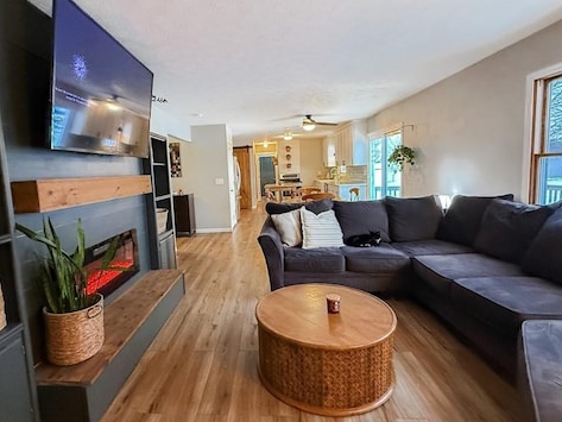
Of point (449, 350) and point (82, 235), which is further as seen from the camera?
point (449, 350)

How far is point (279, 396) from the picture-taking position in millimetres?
1771

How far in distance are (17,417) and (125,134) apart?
1887 millimetres

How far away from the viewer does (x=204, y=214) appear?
6663 millimetres

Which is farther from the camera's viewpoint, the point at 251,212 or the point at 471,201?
the point at 251,212

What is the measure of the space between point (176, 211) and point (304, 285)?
4.48m

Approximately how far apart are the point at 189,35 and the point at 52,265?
6.18ft

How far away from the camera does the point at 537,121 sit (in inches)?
124

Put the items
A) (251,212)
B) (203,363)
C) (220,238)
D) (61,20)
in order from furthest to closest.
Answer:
1. (251,212)
2. (220,238)
3. (203,363)
4. (61,20)

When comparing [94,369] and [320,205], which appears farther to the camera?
[320,205]

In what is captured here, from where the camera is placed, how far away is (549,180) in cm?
315

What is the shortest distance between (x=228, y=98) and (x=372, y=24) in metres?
2.36

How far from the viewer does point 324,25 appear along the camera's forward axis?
2.33 meters

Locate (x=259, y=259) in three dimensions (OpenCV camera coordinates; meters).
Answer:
(-0.35, 0.72, 4.55)

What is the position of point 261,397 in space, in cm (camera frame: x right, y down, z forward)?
(-12, 107, 178)

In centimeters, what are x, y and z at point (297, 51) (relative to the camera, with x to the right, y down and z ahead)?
(13, -146, 279)

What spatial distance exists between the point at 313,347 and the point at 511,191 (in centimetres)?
294

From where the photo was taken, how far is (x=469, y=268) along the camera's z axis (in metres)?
2.59

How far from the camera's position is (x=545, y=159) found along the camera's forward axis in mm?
3159

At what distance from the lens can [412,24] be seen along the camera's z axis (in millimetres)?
2469

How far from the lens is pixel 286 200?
9.74m

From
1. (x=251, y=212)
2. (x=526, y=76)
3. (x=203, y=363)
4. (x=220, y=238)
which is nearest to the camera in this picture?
(x=203, y=363)

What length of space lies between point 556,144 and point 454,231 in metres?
1.12
